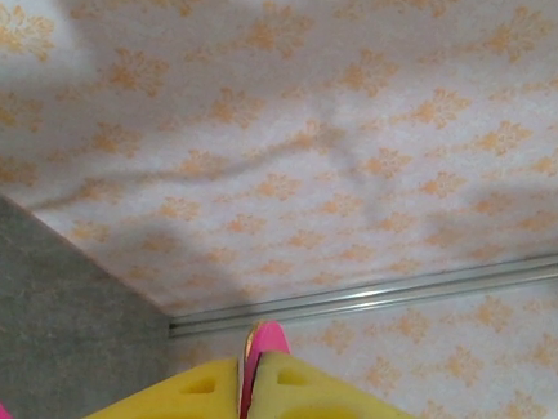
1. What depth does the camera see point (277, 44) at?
About 40.7 centimetres.
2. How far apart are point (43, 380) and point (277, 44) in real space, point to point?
They're about 43.9 centimetres apart.
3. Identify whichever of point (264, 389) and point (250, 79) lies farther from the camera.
Point (250, 79), it's more distant.
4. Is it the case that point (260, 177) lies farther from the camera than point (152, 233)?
nope
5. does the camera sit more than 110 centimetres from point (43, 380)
nope
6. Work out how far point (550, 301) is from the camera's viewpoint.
Roughly 80.0 centimetres from the viewpoint.
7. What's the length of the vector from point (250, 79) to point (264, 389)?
approx 38.7 centimetres
